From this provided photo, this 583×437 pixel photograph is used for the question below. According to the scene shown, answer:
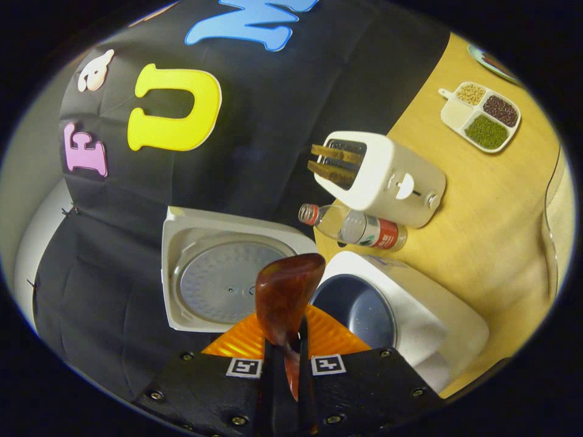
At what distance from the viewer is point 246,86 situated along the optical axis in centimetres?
38.4

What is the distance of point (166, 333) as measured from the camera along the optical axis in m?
0.71

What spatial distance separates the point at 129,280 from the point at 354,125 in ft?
4.27

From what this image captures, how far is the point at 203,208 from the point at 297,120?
44.8cm

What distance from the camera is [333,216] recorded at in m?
0.29

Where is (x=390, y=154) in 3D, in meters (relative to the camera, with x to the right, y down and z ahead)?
(0.125, -0.092, 0.213)

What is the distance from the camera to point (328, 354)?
0.07 metres

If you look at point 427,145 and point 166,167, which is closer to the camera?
point 427,145

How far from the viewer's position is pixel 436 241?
26.4cm

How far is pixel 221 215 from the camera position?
0.22 meters

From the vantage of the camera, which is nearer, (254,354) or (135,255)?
(254,354)

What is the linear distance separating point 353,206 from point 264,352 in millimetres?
234

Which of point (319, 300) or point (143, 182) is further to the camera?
point (143, 182)

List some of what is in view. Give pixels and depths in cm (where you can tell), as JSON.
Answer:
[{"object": "bottle", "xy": [358, 227], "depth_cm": 28.8}, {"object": "divided grain tray", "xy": [480, 115]}, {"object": "toaster", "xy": [385, 177], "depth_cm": 22.3}]

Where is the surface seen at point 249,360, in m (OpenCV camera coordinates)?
(-0.018, 0.072, 0.064)

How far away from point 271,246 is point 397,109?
1.774 ft

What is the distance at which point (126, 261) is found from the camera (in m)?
0.71

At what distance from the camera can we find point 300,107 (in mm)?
439
